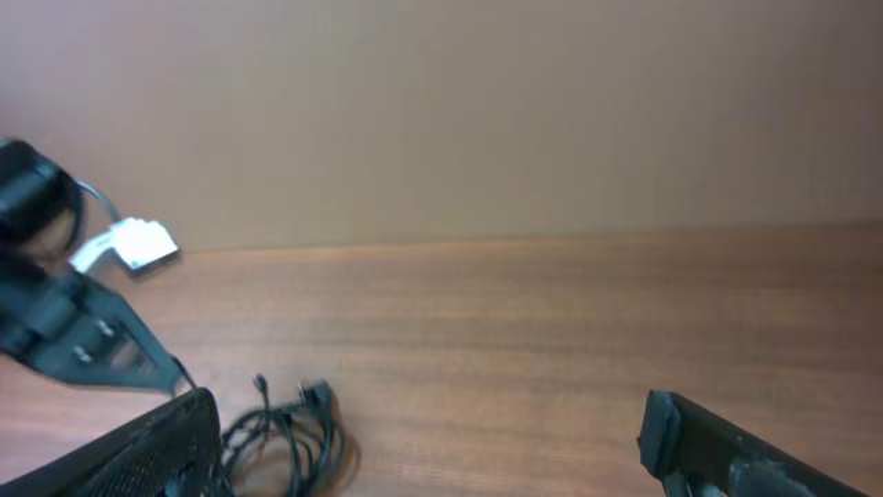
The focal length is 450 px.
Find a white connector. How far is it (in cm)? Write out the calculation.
Position in the image: (140, 240)
Endpoints: (110, 225), (130, 269)
Apparent size = √((130 - 110)² + (269 - 225)²) = 48 px
Physical size ≈ 4.1 cm
Distance from the camera = focal length · physical size / apparent size = 450 · 4.1 / 48 = 38.4 cm
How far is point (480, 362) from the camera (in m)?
0.462
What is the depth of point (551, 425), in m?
0.383
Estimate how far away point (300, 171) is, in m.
0.686
